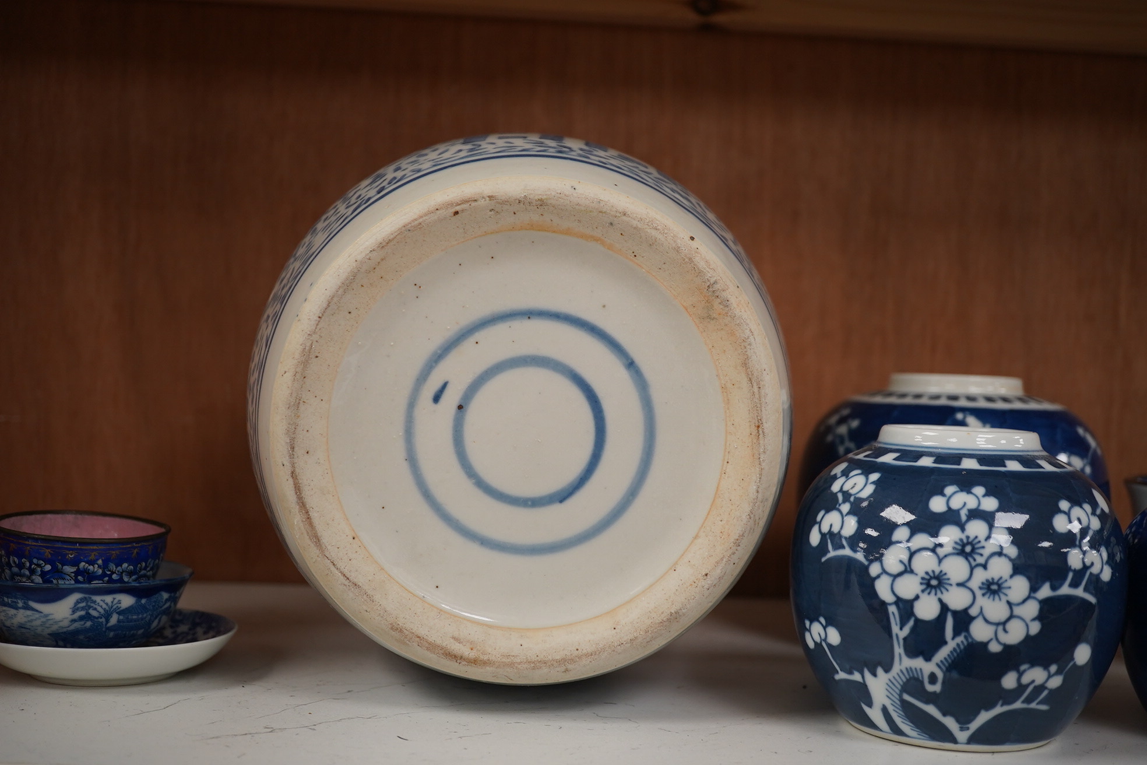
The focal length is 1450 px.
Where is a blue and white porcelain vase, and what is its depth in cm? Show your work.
Pixel: (958, 589)
Opposite edges: (804, 499), (1105, 671)
Size in pixels = sqrt((1105 - 804)**2 + (671 - 499)**2) = 347 px
Real size ~ 13.0 cm
Distance = focal length * real size / size in pixels = 1450 * 13.0 / 347 = 54.3 cm
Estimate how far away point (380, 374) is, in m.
0.592
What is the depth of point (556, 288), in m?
0.599
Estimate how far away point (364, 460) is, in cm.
59.2
